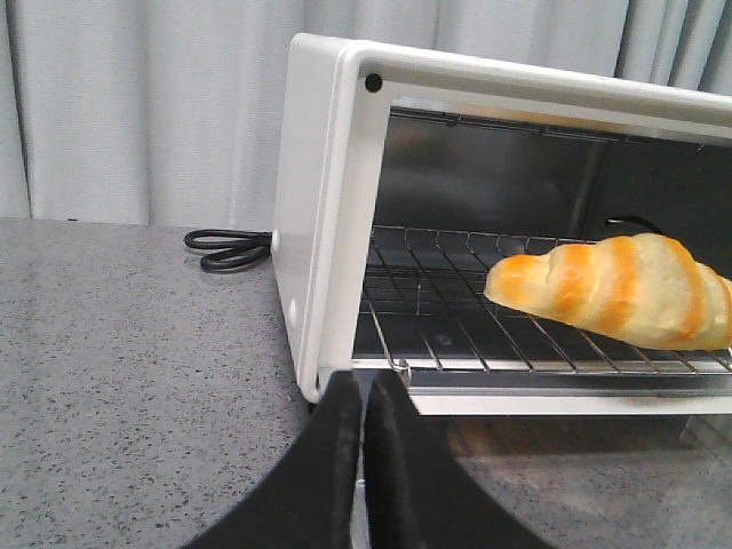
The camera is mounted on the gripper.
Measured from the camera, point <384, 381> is 10.4 cm away.
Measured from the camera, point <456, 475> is 7.5 cm away.
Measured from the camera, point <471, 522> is 6.4 cm away.
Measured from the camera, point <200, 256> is 52.2 cm away.
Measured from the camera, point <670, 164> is 46.7 cm away.
